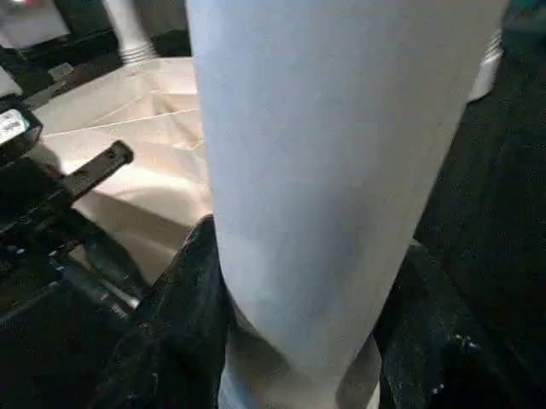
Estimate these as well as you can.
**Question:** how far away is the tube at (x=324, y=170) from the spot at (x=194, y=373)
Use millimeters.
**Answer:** 43 millimeters

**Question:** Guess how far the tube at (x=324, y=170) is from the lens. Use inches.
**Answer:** 2 inches

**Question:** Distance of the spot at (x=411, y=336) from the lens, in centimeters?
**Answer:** 7 centimeters

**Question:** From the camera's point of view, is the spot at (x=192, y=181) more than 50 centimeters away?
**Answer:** No

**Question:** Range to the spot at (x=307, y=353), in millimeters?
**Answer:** 74 millimeters

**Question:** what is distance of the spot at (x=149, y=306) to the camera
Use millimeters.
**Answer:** 61 millimeters

